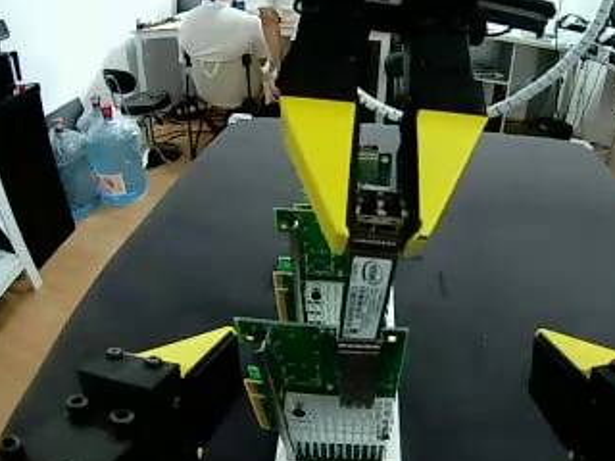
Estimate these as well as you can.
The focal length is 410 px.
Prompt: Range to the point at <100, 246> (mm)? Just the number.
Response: 1657

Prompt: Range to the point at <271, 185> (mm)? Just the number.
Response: 540

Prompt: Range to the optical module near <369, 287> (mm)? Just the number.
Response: 120

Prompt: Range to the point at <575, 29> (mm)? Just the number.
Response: 1776

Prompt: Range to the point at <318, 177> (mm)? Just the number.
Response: 122

